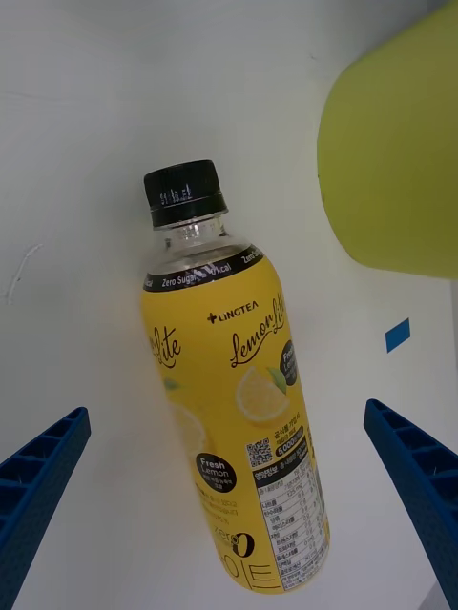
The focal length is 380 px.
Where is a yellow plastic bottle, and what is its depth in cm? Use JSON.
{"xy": [234, 399], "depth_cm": 15.0}
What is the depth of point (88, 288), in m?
0.170
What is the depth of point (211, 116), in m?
0.198
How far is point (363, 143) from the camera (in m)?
0.219
